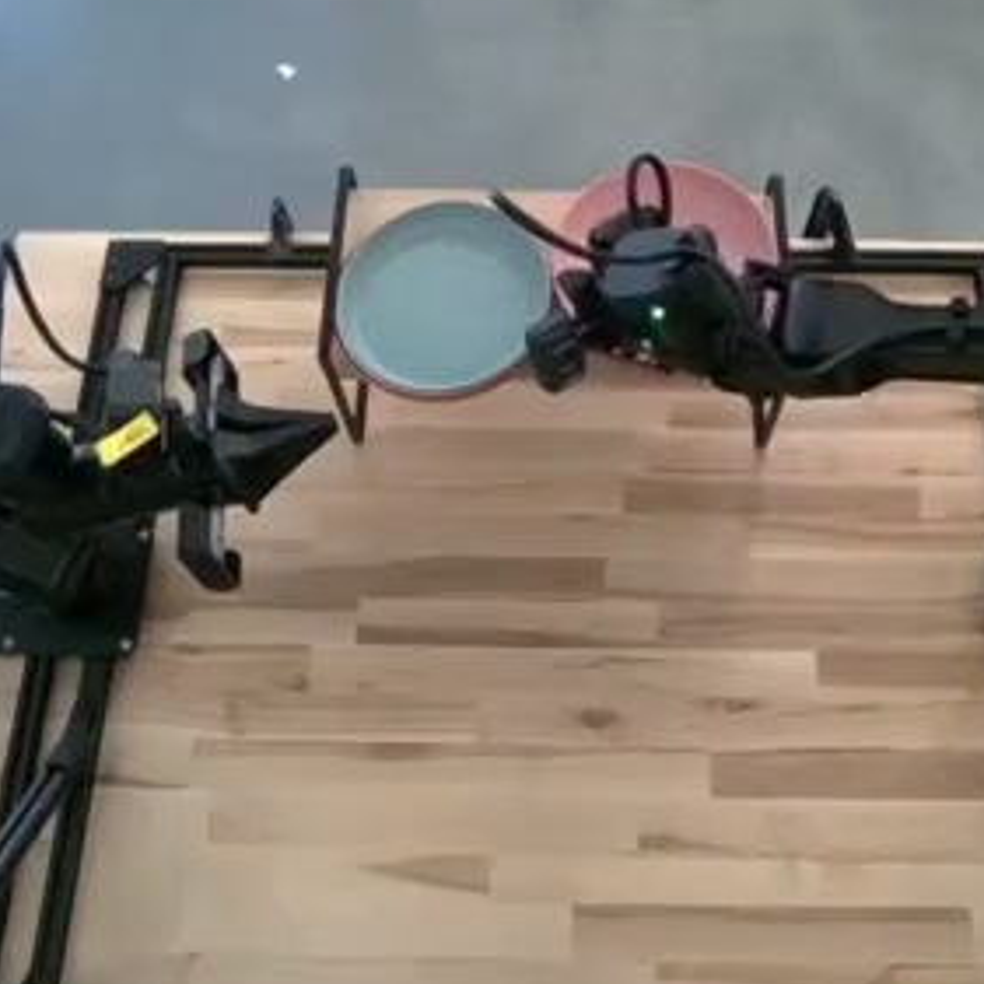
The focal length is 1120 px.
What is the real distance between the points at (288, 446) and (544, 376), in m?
0.205
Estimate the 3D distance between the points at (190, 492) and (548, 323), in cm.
27.4
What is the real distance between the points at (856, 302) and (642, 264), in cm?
14.2
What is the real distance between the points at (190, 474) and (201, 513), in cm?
4.8
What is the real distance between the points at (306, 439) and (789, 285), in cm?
33.5
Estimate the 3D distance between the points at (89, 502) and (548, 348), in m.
0.325
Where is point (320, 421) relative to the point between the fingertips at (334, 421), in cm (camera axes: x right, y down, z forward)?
-0.8, 0.0, -0.6
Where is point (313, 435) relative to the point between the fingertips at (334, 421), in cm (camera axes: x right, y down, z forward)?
-1.2, 0.9, -0.6
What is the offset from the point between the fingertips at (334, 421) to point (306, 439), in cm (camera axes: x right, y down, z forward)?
-1.7, 1.1, -0.7
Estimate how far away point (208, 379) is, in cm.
75.7
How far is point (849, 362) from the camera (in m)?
0.714
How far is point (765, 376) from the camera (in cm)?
72.8
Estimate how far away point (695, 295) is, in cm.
71.6
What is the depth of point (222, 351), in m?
0.773
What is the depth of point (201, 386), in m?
0.737
